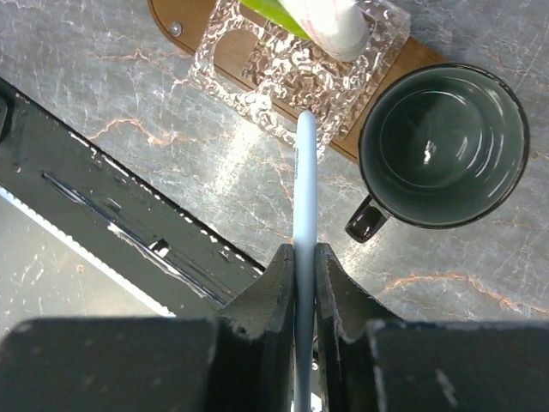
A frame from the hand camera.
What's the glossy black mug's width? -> 89 millimetres.
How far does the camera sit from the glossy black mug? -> 274 millimetres.
